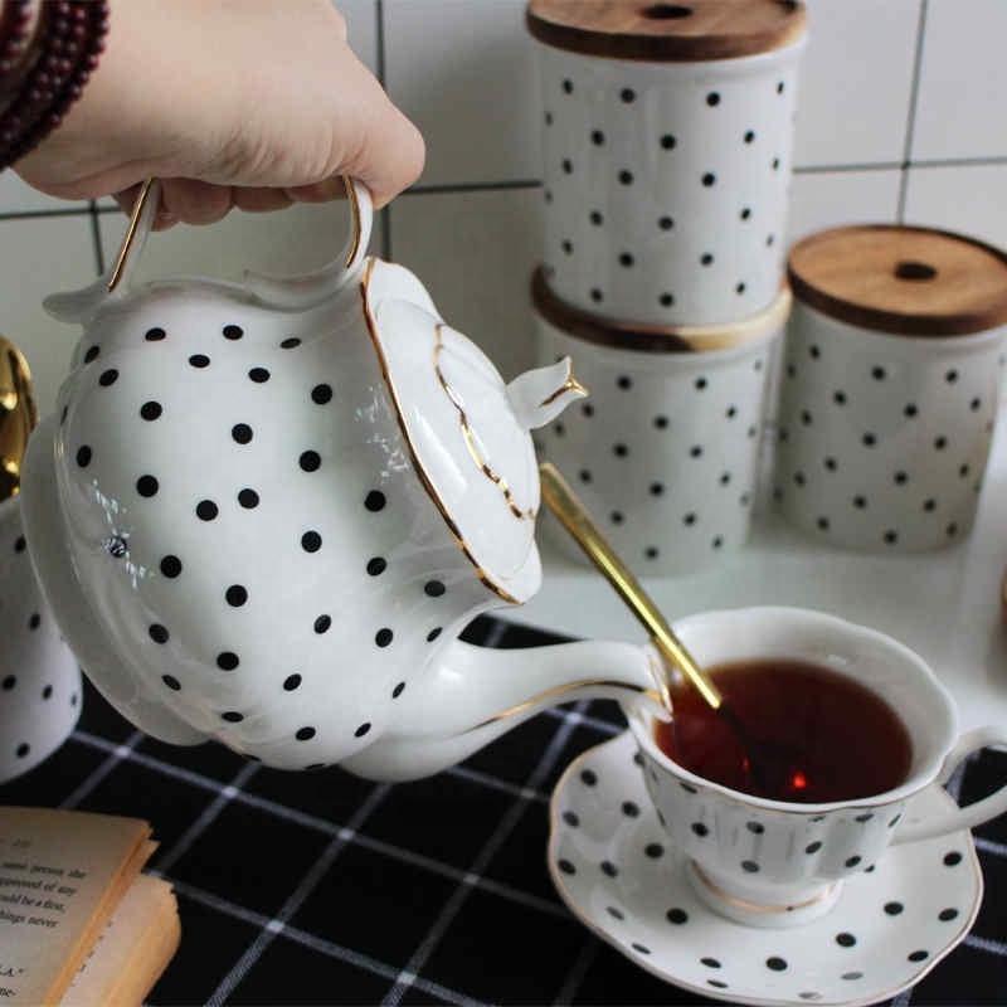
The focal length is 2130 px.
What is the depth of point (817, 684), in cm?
67.7
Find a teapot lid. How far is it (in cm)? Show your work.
Location: (467, 427)
Endpoints: (392, 263), (538, 588)
Size in pixels = √((538 − 392)² + (588 − 263)²) = 356 px
True size ≈ 9.8 cm
Depth = focal length × true size / size in pixels = 2130 × 9.8 / 356 = 58.6 cm
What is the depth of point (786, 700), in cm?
67.8
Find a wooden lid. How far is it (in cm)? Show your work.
Location: (652, 331)
Endpoints: (539, 314), (778, 331)
Size in pixels = √((778 − 539)² + (331 − 314)²) = 240 px
True size ≈ 9.0 cm
Depth = focal length × true size / size in pixels = 2130 × 9.0 / 240 = 79.9 cm
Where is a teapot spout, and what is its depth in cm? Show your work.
Location: (502, 699)
Endpoints: (341, 764), (653, 651)
Size in pixels = √((653 − 341)² + (764 − 651)²) = 332 px
True size ≈ 10.0 cm
Depth = focal length × true size / size in pixels = 2130 × 10.0 / 332 = 64.2 cm
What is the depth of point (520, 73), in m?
0.849
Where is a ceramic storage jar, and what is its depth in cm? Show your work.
Location: (661, 431)
Endpoints: (643, 327), (686, 572)
Size in pixels = √((686 − 643)² + (572 − 327)²) = 249 px
True size ≈ 9.6 cm
Depth = focal length × true size / size in pixels = 2130 × 9.6 / 249 = 82.1 cm
